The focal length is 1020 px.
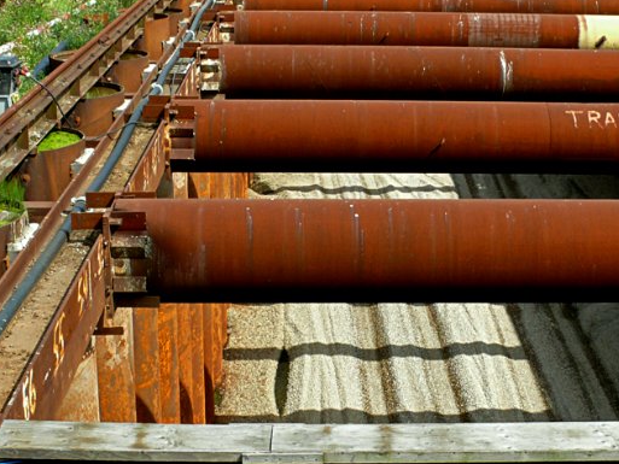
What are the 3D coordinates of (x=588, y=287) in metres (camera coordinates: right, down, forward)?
(1.35, 0.27, 4.85)

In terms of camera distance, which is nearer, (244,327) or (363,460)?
(363,460)

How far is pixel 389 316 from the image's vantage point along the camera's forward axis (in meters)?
12.4

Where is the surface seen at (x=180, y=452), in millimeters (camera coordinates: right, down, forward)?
(-385, 660, 3078)

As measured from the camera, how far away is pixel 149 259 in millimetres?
4871

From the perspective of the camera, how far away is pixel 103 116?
1220cm

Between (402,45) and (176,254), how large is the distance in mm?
5408

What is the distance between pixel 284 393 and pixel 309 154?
14.8 feet

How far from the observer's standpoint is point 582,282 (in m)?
4.82

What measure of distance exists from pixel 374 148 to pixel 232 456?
3.85 metres

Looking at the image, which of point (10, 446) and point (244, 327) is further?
point (244, 327)

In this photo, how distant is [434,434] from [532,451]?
0.31m

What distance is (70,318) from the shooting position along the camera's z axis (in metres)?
4.20

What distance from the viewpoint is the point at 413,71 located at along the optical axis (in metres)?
8.24

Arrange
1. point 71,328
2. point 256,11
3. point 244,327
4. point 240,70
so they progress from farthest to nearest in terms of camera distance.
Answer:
point 244,327
point 256,11
point 240,70
point 71,328

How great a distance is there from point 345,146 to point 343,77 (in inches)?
68.1

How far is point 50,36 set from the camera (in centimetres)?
2061

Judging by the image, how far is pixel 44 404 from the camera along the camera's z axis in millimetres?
3797

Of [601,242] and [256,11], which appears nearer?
[601,242]

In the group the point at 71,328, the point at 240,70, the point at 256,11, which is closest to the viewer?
the point at 71,328

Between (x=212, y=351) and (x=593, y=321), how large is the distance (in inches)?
191

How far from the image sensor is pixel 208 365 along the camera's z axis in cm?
972

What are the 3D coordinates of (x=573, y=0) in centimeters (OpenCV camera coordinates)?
(290, -255, 1102)
